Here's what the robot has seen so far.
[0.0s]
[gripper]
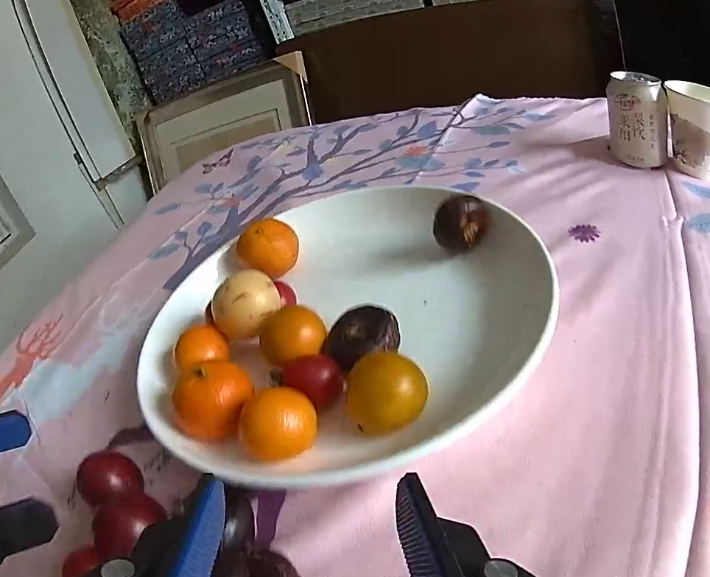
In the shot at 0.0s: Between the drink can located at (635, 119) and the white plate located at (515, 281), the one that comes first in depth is the white plate.
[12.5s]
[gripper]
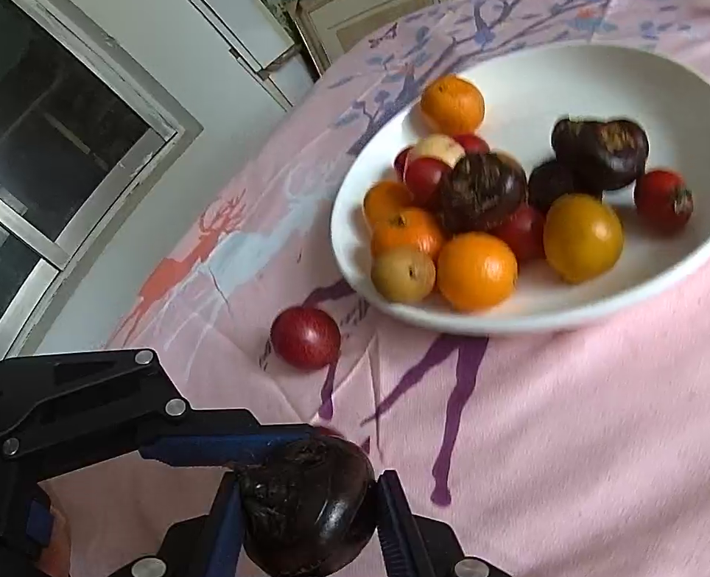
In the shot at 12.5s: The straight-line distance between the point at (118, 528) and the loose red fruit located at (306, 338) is 19.3 centimetres.
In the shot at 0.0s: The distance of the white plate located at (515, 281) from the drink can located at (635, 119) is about 26.3 centimetres.
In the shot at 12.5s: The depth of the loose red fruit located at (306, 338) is 24.4 centimetres.
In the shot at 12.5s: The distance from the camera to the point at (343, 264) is 25.0 centimetres.
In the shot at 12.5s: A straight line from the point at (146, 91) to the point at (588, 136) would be 144.9 centimetres long.
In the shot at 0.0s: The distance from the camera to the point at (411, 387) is 19.7 centimetres.
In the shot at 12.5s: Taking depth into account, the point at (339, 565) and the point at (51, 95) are 153.0 centimetres apart.
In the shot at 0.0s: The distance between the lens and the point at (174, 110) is 137.4 centimetres.
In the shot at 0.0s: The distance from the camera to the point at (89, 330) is 38.0 centimetres.
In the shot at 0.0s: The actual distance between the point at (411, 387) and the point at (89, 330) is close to 33.3 centimetres.
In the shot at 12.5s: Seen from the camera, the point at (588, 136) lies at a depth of 18.1 centimetres.
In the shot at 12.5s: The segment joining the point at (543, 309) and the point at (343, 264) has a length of 11.0 centimetres.
